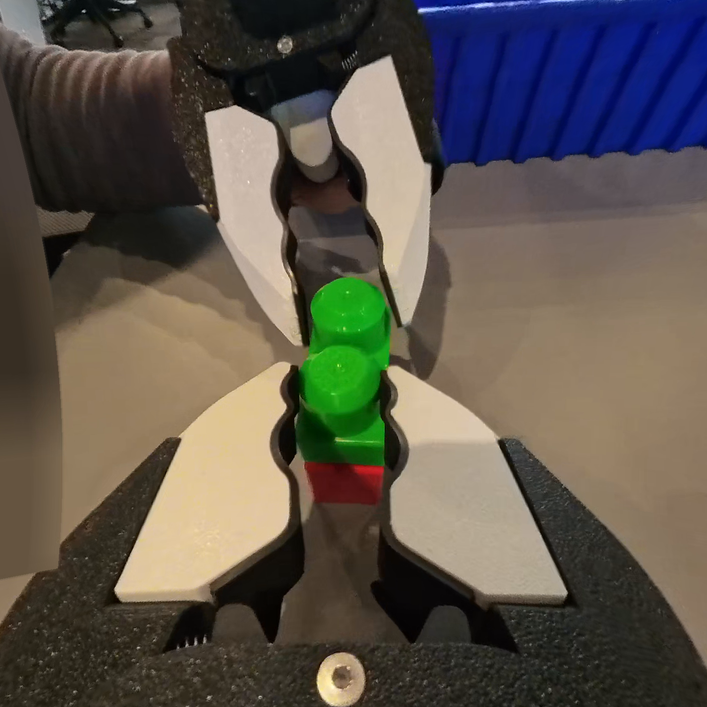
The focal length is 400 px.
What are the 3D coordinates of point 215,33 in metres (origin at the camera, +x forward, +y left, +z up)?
(0.160, 0.050, 0.113)

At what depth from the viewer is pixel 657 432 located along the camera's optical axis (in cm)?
20.2

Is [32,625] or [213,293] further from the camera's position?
[213,293]

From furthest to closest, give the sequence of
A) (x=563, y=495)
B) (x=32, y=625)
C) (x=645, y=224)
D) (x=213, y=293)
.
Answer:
(x=645, y=224) → (x=213, y=293) → (x=563, y=495) → (x=32, y=625)

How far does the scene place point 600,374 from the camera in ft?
0.739

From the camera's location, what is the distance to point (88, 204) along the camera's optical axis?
0.321 meters

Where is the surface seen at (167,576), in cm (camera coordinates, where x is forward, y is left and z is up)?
(5.9, 2.9, -3.6)

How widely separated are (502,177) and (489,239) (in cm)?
8.1

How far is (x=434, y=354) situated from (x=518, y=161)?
0.725 ft

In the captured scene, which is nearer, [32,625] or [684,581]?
[32,625]

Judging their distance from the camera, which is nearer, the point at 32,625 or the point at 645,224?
the point at 32,625

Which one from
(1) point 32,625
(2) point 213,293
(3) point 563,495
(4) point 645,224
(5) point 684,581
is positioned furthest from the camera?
(4) point 645,224

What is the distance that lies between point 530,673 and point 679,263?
31.7cm

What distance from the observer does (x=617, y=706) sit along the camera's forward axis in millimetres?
45

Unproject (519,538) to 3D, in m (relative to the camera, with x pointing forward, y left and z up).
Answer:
(0.068, -0.029, -0.032)

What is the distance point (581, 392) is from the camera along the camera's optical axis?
0.716 ft

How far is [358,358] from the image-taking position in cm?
12.9

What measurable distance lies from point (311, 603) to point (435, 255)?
0.230 meters

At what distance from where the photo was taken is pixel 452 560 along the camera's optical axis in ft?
0.208

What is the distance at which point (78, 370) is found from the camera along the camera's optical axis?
0.235 meters

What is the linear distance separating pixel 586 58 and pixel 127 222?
35.3 cm

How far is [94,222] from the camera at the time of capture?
0.332 m

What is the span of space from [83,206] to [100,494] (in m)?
0.242
